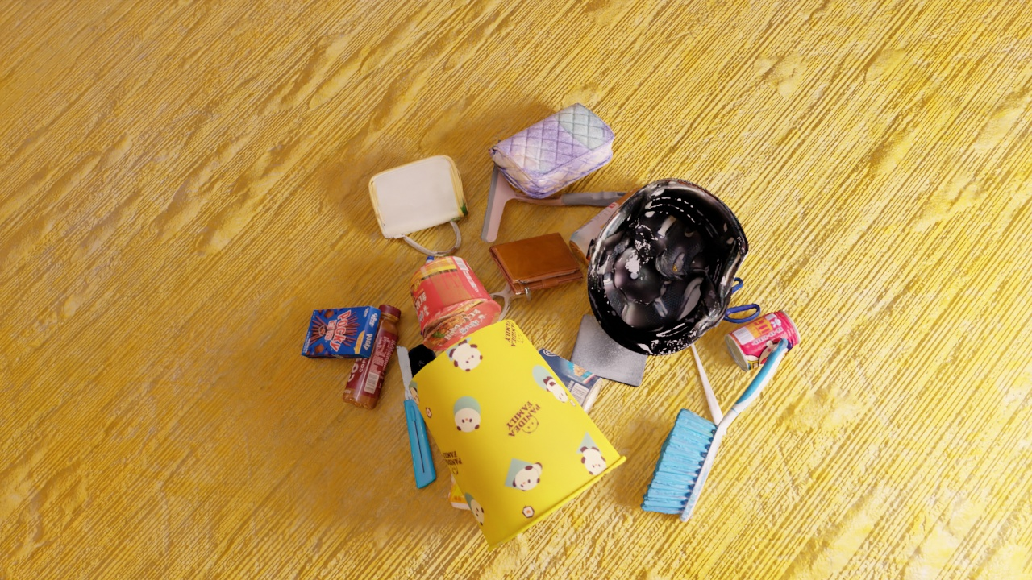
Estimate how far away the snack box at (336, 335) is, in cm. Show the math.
Opposite edges: (306, 332), (376, 332)
Real size parallel to the image plane ≈ 11.9 cm
Apparent size = 376 - 306 = 70 px
Focal length ≈ 740 px
Distance = focal length × real size / apparent size = 740 × 11.9 / 70 = 125.8 cm
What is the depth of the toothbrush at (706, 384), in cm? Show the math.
Opposite edges: (694, 344), (719, 423)
Real size parallel to the image plane ≈ 12.9 cm
Apparent size = √((719 - 694)² + (423 - 344)²) = 83 px
Distance = focal length × real size / apparent size = 740 × 12.9 / 83 = 115.0 cm
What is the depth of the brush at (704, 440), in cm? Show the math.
Opposite edges: (787, 339), (680, 518)
Real size parallel to the image plane ≈ 30.9 cm
Apparent size = √((787 - 680)² + (518 - 339)²) = 209 px
Distance = focal length × real size / apparent size = 740 × 30.9 / 209 = 109.4 cm
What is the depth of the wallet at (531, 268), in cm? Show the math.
Opposite edges: (502, 274), (571, 249)
Real size parallel to the image plane ≈ 12.2 cm
Apparent size = √((571 - 502)² + (274 - 249)²) = 73 px
Distance = focal length × real size / apparent size = 740 × 12.2 / 73 = 123.7 cm
